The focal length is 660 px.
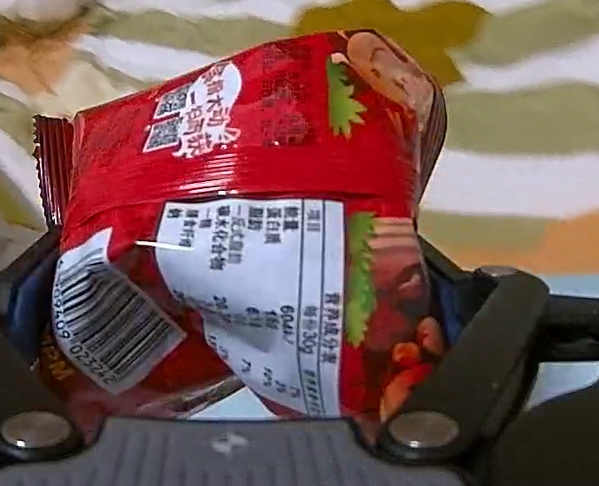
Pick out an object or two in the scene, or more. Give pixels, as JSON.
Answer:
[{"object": "red snack bag", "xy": [256, 212]}]

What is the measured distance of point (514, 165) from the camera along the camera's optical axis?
0.559 metres

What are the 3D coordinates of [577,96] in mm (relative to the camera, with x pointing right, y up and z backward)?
(252, 119, -546)

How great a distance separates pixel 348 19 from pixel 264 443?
0.771m

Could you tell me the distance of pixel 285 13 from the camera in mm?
826

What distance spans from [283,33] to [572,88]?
393mm

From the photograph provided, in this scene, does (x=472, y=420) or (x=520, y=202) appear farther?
(x=520, y=202)

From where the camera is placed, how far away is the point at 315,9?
81.1 centimetres

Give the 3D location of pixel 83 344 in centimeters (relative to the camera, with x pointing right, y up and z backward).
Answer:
(-3.6, -1.8, -10.7)

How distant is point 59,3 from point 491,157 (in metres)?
0.727

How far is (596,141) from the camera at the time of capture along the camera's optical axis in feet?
1.697

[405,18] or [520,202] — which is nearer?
[520,202]

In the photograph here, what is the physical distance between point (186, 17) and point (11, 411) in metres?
0.917

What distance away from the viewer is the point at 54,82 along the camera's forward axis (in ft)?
2.999

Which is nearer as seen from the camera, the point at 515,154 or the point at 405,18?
the point at 515,154

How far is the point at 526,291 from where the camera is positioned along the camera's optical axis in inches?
3.71

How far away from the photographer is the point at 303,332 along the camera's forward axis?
0.353 ft

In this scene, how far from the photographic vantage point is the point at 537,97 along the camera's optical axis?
0.577 metres
